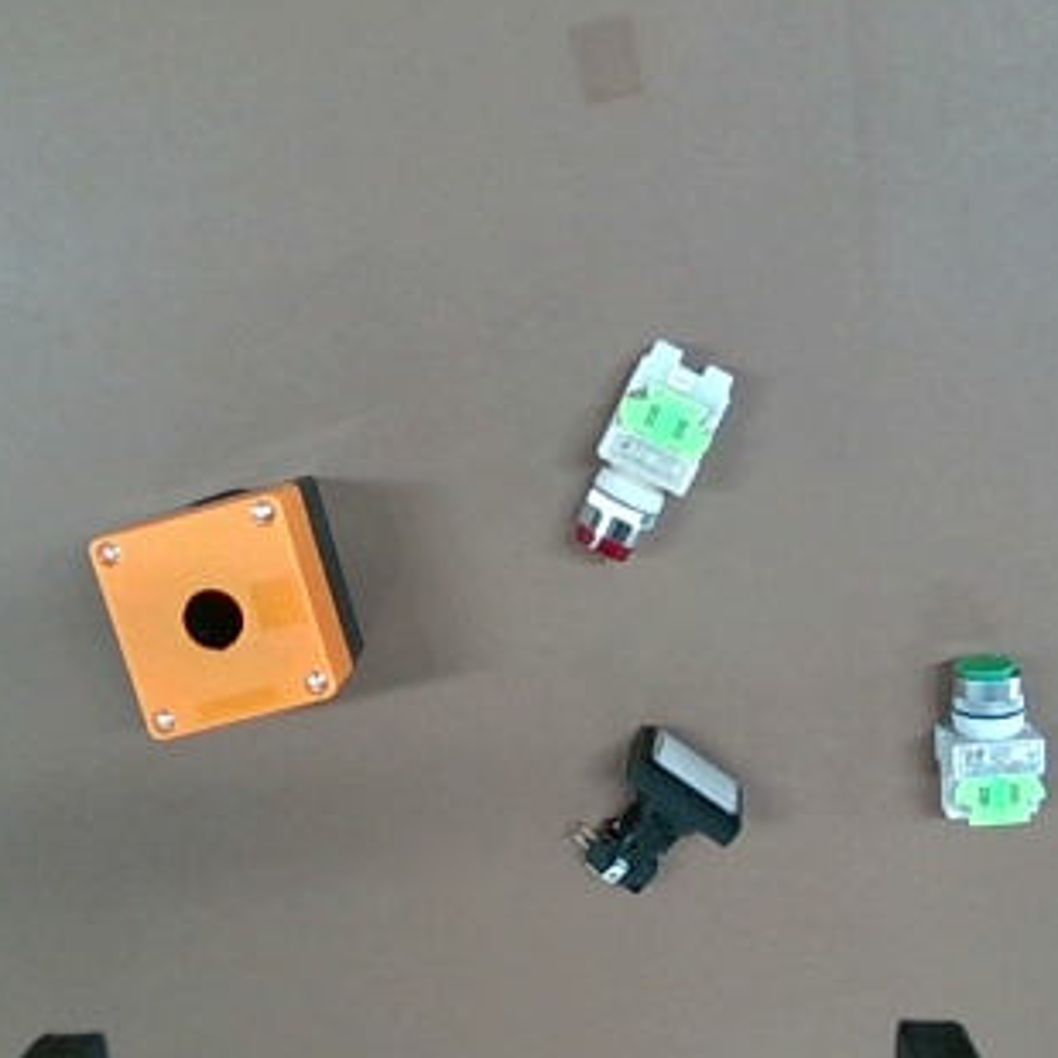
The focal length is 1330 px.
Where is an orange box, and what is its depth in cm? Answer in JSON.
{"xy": [224, 594], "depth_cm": 47.5}
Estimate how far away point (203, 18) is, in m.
0.496
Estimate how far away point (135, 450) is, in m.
0.525
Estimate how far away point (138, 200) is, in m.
0.507
